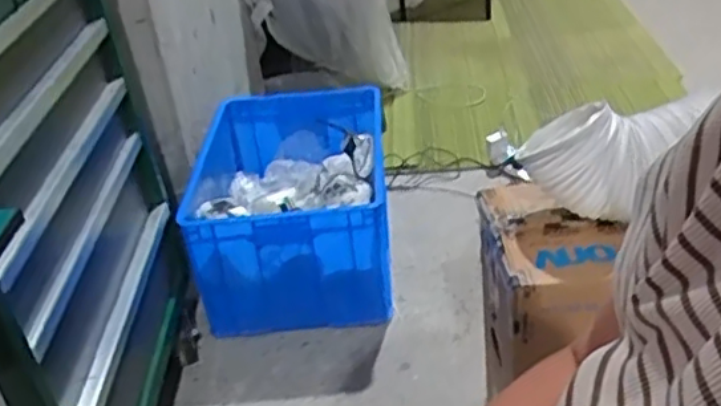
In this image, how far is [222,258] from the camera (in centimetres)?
157.7

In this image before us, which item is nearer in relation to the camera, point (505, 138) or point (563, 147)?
point (563, 147)

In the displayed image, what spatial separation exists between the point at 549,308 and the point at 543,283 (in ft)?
0.128

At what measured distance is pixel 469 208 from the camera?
2.014m

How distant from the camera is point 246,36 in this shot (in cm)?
250.4

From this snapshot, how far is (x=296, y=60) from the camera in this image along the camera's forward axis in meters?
2.511

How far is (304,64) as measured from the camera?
8.277 ft

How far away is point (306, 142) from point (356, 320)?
0.556m

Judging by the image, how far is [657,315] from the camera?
27.4 centimetres

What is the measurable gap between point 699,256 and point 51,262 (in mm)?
980

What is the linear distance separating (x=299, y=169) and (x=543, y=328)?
1113mm

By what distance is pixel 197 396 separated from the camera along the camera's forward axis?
1566mm

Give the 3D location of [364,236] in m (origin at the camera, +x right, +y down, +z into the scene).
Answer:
(0.009, 0.069, 1.564)

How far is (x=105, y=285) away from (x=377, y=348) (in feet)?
1.862

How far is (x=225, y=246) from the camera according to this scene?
61.42 inches

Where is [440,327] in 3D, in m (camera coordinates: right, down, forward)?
(0.177, 0.275, 1.687)

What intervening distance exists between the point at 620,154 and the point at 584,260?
15.1 centimetres

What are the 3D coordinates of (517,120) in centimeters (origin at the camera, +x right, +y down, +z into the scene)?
(45.0, -23.8, 217.7)

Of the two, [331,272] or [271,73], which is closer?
[331,272]

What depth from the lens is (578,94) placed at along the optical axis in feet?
7.739

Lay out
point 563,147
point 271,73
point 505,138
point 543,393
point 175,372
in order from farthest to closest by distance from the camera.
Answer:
point 271,73, point 505,138, point 175,372, point 563,147, point 543,393

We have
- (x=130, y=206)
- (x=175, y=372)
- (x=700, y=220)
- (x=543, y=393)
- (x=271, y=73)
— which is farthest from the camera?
(x=271, y=73)

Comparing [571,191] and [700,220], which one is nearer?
[700,220]
